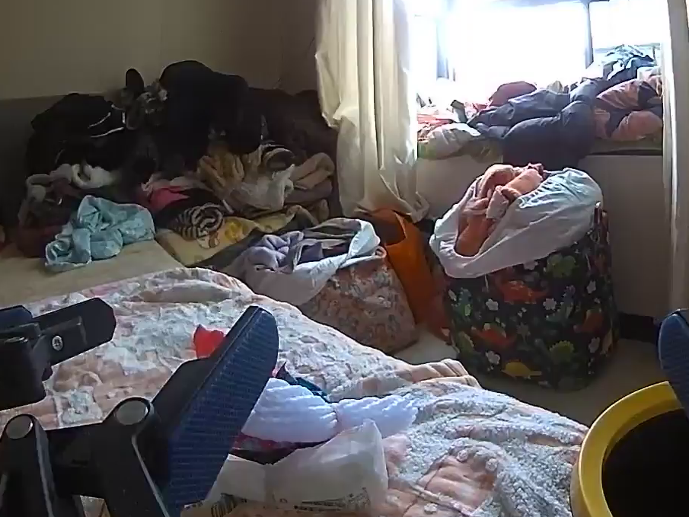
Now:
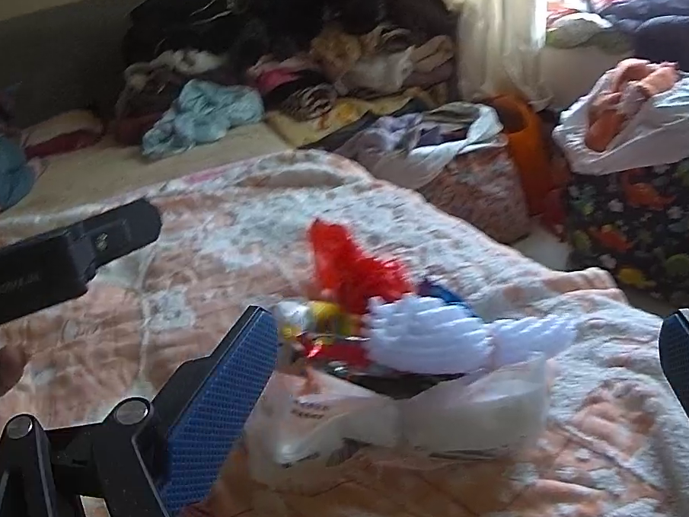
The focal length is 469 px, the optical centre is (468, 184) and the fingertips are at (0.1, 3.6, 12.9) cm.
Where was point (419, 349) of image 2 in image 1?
[271, 419]
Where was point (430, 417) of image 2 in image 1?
[289, 476]
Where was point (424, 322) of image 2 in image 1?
[273, 396]
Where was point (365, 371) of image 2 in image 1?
[240, 446]
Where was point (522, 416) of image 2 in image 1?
[360, 470]
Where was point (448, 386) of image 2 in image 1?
[302, 451]
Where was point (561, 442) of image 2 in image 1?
[410, 499]
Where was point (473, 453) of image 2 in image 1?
[325, 503]
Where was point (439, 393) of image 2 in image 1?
[295, 457]
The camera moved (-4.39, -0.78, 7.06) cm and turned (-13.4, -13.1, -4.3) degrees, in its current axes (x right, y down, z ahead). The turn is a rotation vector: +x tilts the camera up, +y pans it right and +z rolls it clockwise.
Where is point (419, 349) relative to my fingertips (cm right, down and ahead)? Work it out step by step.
Same point in image 1: (271, 419)
Lens distortion: too large to triangulate
Estimated depth ≈ 22.3 cm
Right of the camera ≈ -2.5 cm
Down from the camera ≈ 8.3 cm
Offset = (right, down, depth) − fingertips = (-2.5, 8.3, 22.3) − (0.1, 3.6, 12.9) = (-2.6, 4.7, 9.4) cm
Between the fingers? no
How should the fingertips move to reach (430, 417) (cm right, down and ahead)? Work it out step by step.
Same point in image 1: (289, 476)
Lens distortion: too large to triangulate
Estimated depth ≈ 22.5 cm
Right of the camera ≈ -2.0 cm
Down from the camera ≈ 12.3 cm
Offset = (right, down, depth) − fingertips = (-2.0, 12.3, 22.5) − (0.1, 3.6, 12.9) = (-2.1, 8.7, 9.6) cm
Between the fingers? no
